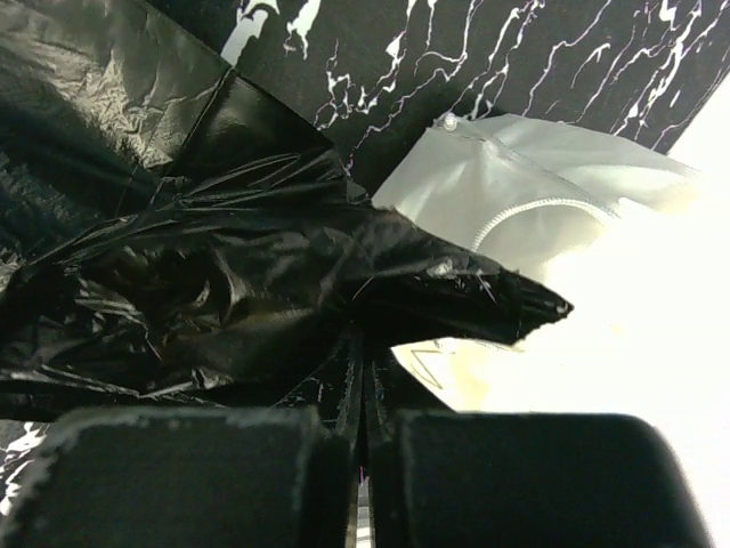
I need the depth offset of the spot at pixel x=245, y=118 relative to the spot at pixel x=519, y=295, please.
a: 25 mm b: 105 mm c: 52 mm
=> a
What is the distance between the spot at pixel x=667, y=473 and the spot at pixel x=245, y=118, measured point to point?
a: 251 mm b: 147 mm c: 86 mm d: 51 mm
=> b
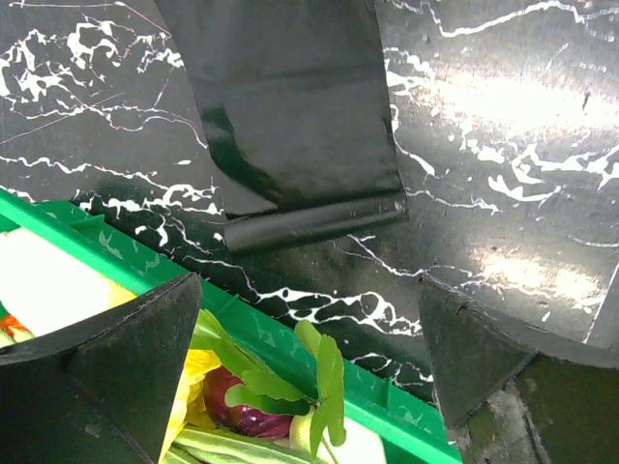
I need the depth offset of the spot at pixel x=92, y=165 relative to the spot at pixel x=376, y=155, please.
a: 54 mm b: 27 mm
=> a
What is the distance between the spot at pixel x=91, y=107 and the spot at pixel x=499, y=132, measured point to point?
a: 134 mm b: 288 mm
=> b
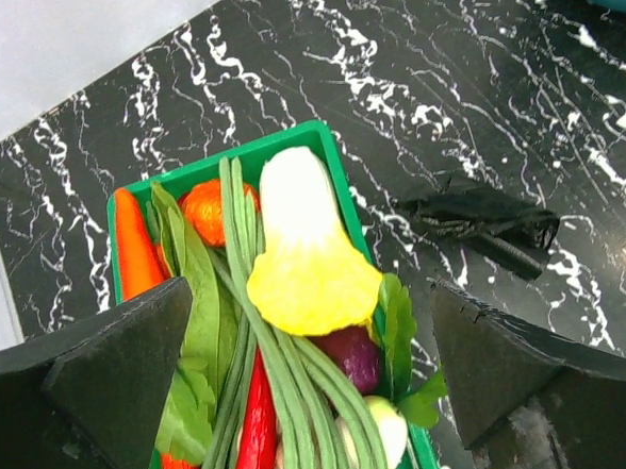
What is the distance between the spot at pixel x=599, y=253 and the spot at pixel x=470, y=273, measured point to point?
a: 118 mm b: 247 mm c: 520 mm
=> a
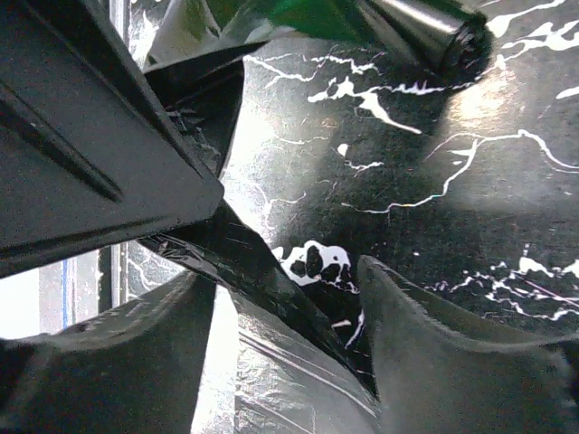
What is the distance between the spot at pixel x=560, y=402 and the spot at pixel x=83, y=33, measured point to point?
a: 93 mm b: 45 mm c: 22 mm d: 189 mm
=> a
